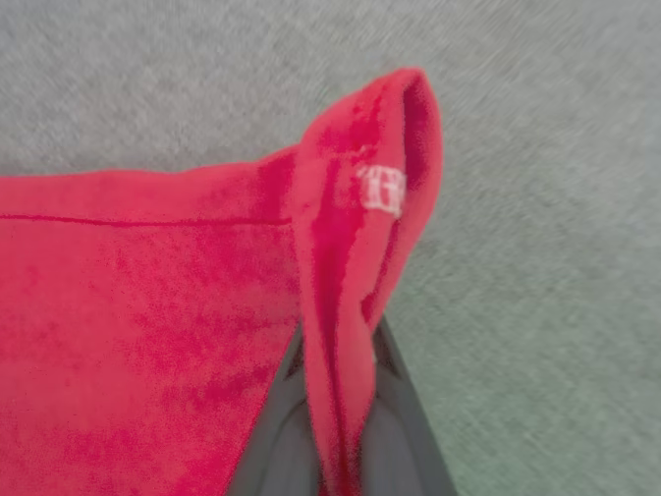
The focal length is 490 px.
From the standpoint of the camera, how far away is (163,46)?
0.448 feet

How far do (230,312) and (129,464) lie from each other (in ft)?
0.135

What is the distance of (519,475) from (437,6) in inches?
5.22

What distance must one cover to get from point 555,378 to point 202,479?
9.2cm

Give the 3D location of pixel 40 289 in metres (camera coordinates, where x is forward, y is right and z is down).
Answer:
(0.117, -0.070, 0.010)

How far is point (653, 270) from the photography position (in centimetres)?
13.4

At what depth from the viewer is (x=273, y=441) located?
0.065 m

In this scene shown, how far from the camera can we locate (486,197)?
13.4 centimetres

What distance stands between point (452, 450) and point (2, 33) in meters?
0.173

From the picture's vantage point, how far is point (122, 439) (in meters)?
0.114

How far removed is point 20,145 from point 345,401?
4.77 inches

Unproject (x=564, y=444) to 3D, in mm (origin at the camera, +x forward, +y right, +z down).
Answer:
(130, 61, 52)

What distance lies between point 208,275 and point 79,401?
1.65 inches

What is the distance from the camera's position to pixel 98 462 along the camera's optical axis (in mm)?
114

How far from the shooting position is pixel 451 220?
0.134 metres

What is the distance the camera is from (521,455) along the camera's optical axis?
13.0cm

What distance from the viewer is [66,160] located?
13.4cm

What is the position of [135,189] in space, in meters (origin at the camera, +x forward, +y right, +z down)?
(0.119, -0.049, -0.015)
